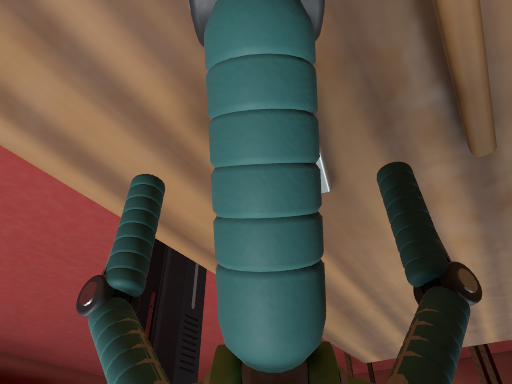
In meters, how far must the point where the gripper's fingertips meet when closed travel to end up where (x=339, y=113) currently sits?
0.066

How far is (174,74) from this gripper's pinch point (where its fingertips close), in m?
0.060

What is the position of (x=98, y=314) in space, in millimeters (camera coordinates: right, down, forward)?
(-49, 38, 114)

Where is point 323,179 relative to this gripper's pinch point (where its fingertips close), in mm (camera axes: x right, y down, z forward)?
(34, 18, 79)

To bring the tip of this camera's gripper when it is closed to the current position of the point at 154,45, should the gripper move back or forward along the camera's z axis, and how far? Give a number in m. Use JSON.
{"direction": "forward", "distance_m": 0.024}

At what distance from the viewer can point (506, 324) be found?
0.422m

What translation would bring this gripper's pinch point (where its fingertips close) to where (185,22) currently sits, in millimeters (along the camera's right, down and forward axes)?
(-32, -42, 16)

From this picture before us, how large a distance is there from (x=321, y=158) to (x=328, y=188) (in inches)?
1.03

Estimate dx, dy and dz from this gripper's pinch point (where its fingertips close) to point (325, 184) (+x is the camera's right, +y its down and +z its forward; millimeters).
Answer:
(36, 21, 83)

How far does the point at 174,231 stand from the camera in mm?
265

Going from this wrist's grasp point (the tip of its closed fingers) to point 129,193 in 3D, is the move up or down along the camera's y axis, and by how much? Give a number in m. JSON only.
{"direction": "down", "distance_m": 0.025}

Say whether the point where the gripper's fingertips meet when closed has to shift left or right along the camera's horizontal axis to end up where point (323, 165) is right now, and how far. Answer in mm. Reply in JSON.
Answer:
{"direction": "right", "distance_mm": 33}

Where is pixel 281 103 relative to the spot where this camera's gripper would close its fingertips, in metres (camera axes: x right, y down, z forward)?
(-0.001, 0.015, -0.090)

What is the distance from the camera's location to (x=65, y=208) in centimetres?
155.0

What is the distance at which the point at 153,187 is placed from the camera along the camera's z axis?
0.146 m

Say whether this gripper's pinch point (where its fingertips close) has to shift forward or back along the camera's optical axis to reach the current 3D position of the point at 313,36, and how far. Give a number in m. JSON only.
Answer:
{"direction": "back", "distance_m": 0.086}

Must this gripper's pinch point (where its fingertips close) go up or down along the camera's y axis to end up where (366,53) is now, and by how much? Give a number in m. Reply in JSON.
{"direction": "up", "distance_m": 0.034}

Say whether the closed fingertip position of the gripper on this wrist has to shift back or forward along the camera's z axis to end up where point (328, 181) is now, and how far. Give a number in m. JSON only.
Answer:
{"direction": "forward", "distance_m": 0.082}
